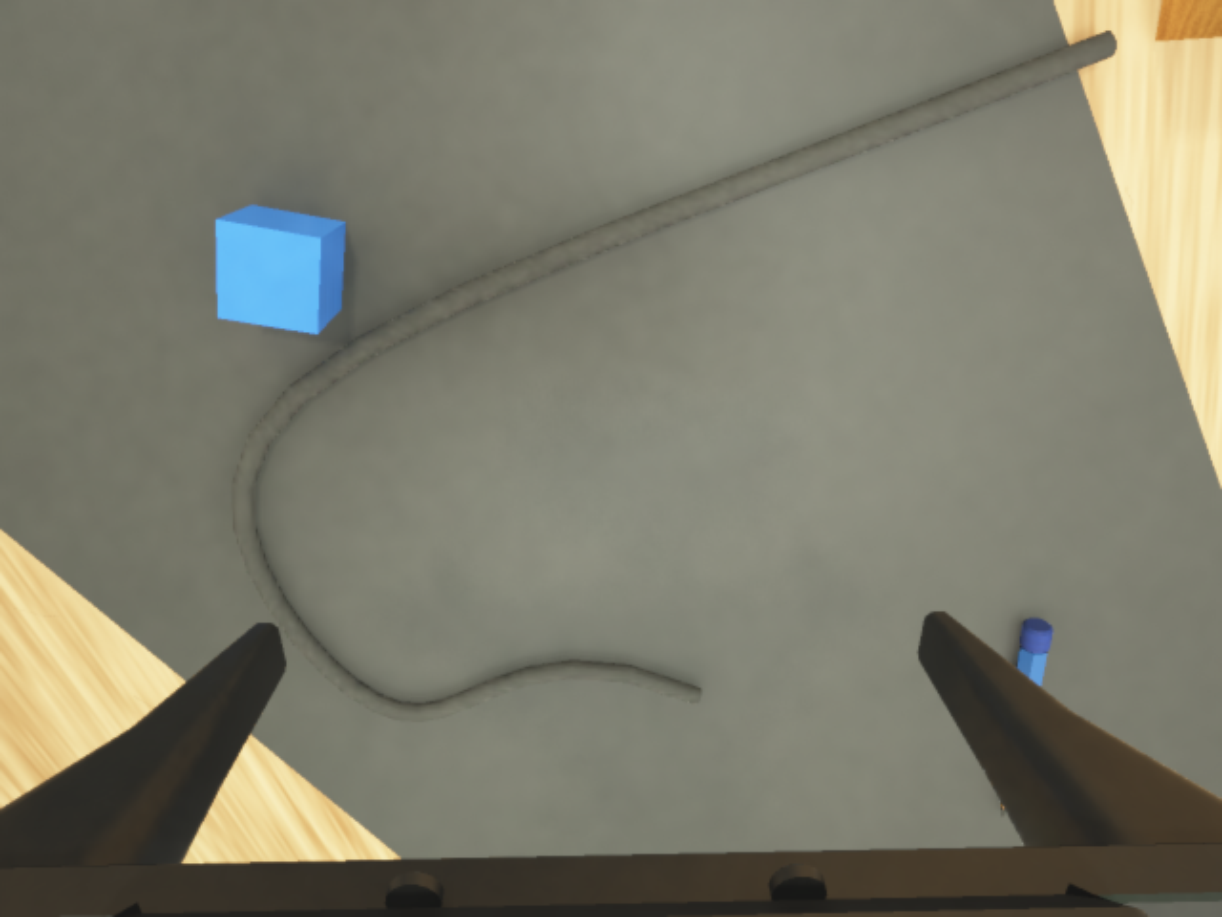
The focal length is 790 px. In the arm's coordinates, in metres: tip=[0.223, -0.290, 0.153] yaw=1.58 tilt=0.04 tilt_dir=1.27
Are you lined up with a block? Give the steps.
Block: at (279, 268)
Where the gripper would land: (582, 375)
Error right in the picture: about -0.072 m
Error up in the picture: about 0.037 m
Picture right, in the arm's axes = (cos(yaw), sin(yaw)) = (cos(1.58), sin(1.58)) = (-0.009, 1.000)
Picture up, in the arm's axes = (-sin(yaw), cos(yaw)) = (-1.000, -0.009)
Move = error right * picture right + error up * picture up = -0.072 * (-0.009, 1.000) + 0.037 * (-1.000, -0.009) = (-0.036, -0.072) m
Goal = tip + move = (0.223, -0.290) + (-0.036, -0.072) = (0.187, -0.362) m
Distance to move = sqrt((-0.036)^2 + (-0.072)^2) = 0.080 m
Lined up (within 0.02 m)? 0.080 >= 0.02, so no
